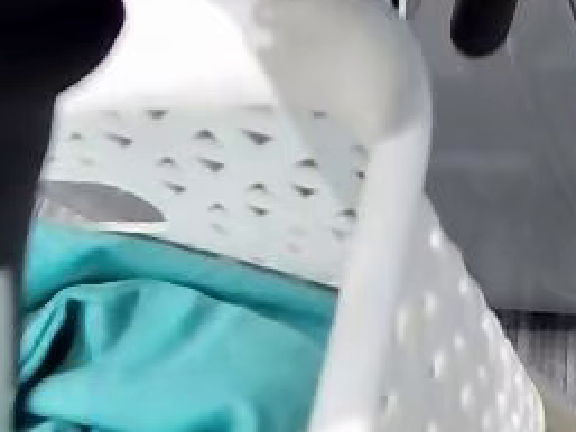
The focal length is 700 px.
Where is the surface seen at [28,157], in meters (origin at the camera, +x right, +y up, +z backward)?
(-0.023, 0.005, -0.067)

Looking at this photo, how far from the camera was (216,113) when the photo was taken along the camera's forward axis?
143 mm

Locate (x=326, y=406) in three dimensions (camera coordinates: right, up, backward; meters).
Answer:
(0.006, -0.028, -0.105)

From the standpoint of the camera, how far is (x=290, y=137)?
0.144 m

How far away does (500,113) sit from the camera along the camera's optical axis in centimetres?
35.9

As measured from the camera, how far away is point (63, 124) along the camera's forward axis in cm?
16.5

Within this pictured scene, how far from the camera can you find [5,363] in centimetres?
7.8

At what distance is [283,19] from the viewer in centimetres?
12.7

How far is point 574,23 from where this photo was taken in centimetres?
29.2

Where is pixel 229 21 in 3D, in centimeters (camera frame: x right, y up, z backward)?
(-1.0, 3.6, -13.0)

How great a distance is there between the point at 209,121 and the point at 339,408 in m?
0.068

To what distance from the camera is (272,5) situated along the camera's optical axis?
0.127 metres

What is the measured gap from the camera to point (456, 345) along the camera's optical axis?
136 millimetres

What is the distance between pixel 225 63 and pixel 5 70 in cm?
7.6

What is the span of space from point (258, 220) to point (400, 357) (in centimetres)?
7.8

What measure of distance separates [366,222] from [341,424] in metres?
0.032
